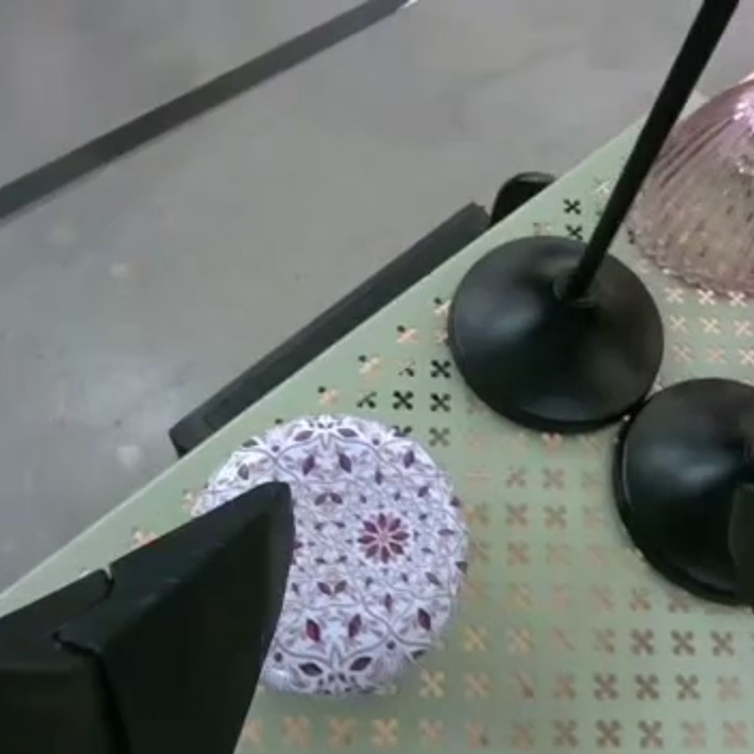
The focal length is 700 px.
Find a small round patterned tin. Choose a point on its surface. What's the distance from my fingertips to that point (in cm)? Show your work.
Where the fingertips would meet: at (518, 512), depth ≈ 11.0 cm
Small round patterned tin: at (343, 555), depth ≈ 15.2 cm
Ahead = object depth - fingertip depth = 15.2 - 11.0 = 4.2 cm
Right of the fingertips ≈ -3.4 cm
Down from the fingertips ≈ 1.7 cm
Straight-line distance = √(ahead² + right² + down²) = √(4.2² + (-3.4)² + 1.7²) = 5.7 cm
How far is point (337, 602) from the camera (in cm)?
14.7
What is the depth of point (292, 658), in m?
0.143
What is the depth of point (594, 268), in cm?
18.8
